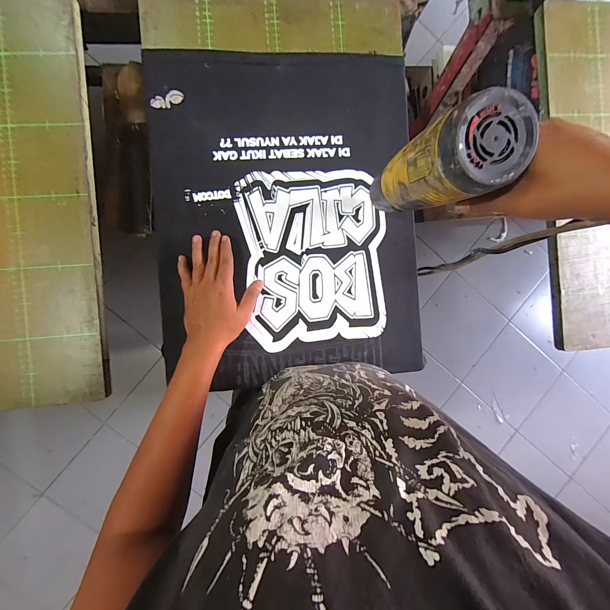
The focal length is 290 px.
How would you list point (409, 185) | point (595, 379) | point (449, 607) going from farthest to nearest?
point (595, 379) → point (409, 185) → point (449, 607)

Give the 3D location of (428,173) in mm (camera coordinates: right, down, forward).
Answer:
(105, -112, 246)

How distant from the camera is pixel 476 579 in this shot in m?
0.15

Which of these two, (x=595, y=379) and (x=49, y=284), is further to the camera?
(x=595, y=379)

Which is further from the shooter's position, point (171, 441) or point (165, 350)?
point (165, 350)

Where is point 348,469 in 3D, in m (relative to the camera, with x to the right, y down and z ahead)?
(0.036, 0.135, 0.238)

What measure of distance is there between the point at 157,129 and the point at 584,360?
196.9cm

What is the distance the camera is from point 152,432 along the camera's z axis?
1.167ft

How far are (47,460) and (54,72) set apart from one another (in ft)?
5.06

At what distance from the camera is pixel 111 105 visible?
3.317ft

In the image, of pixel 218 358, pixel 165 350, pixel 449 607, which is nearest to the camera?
pixel 449 607

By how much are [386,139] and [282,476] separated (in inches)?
18.73

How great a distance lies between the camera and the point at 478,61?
0.60m

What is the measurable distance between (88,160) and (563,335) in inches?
32.08

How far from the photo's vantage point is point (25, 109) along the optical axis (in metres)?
0.41

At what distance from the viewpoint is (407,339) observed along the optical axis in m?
0.47

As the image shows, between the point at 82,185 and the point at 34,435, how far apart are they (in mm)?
1432

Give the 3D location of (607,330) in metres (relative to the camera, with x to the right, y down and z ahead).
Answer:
(0.519, 0.044, 0.495)

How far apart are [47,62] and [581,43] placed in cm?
85.1

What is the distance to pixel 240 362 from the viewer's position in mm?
447

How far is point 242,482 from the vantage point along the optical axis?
25.4cm

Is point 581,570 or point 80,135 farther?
point 80,135

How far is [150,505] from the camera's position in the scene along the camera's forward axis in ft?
1.03
